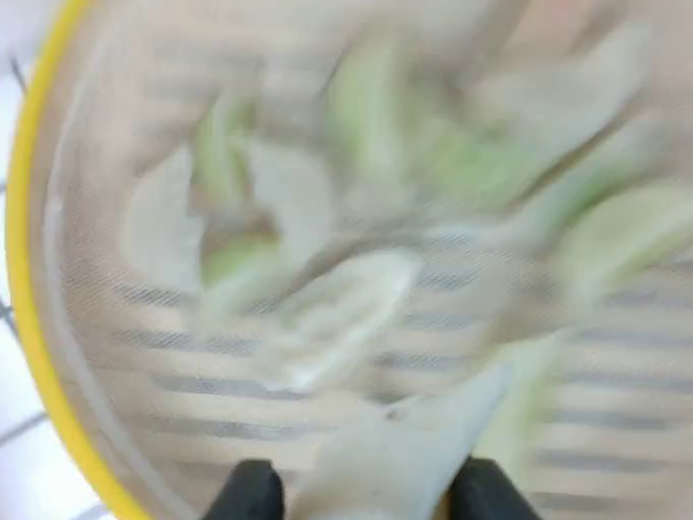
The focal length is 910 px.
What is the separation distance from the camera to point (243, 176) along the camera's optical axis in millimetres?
289

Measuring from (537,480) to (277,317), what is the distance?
3.99 inches

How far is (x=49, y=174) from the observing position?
0.273 m

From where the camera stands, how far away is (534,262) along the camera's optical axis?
29.9 centimetres

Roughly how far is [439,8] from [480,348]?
0.367 ft

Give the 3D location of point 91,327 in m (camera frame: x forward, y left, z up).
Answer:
(0.279, 0.078, -0.021)

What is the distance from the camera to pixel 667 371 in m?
0.303

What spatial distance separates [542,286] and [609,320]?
1.06 inches

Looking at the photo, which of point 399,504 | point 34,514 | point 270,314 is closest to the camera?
point 399,504

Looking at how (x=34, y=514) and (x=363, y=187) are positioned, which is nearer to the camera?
(x=363, y=187)

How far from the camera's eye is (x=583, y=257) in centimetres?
29.9

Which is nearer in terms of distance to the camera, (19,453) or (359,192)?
(359,192)

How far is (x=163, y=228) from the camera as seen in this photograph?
0.947ft

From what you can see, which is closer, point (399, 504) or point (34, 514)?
point (399, 504)

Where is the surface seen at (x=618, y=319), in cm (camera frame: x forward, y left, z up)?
(30.4, -9.1, -2.0)

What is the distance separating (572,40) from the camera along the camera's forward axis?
0.993ft

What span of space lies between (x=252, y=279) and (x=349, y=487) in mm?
180

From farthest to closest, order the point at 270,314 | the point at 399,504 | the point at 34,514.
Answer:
the point at 34,514 > the point at 270,314 > the point at 399,504

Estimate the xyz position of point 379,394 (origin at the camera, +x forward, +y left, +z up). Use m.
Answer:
(0.290, -0.011, -0.043)

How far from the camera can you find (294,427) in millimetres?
292

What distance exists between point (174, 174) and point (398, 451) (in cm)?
19.3

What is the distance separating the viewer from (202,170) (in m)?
0.290

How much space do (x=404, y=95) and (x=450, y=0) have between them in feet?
0.122
